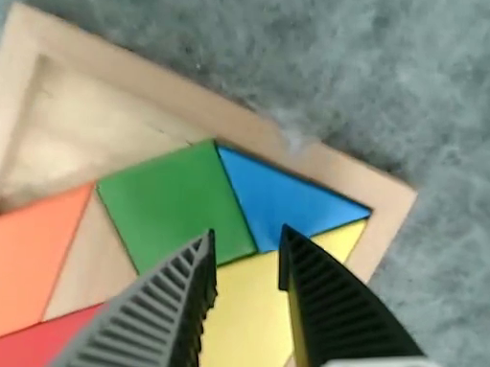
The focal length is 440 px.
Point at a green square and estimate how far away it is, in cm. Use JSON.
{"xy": [172, 203], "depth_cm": 12.4}
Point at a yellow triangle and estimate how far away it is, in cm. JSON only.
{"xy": [245, 327], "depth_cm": 13.5}
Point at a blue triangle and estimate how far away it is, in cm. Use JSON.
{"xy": [282, 203], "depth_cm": 12.6}
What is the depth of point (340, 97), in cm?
12.6
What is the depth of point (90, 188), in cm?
12.6
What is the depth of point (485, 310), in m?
0.144
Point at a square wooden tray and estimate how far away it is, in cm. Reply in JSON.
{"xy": [322, 162], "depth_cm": 12.4}
